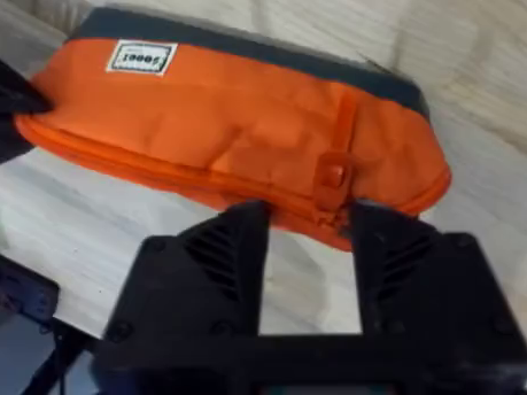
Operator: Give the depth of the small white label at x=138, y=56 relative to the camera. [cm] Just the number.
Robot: 22.4
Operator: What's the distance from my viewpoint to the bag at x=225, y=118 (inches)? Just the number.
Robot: 8.0
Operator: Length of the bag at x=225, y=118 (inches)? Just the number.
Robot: 8.9
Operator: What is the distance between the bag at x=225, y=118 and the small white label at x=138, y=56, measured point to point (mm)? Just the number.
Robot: 65
